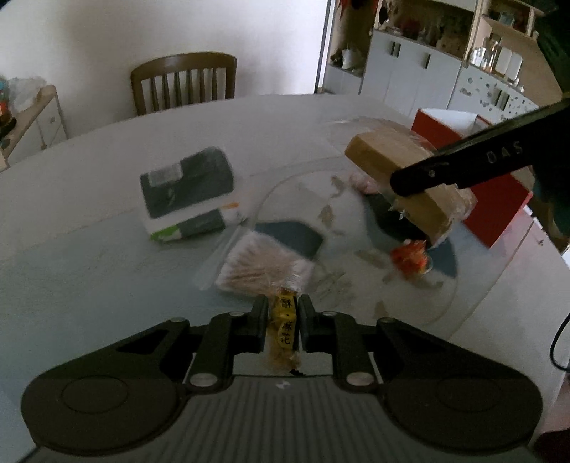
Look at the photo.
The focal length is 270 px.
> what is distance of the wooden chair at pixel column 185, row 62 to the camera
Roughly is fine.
Depth: 0.88 m.
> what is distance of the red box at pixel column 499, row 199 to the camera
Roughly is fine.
Depth: 0.26 m.
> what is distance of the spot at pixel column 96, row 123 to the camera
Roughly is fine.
Depth: 0.88 m.
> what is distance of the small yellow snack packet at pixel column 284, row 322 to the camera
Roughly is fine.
Depth: 0.13 m.
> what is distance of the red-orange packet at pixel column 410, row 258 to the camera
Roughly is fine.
Depth: 0.24 m.
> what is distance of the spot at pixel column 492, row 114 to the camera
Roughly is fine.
Depth: 1.34 m.
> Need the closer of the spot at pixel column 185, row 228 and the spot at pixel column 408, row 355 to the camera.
Should be the spot at pixel column 408, row 355.
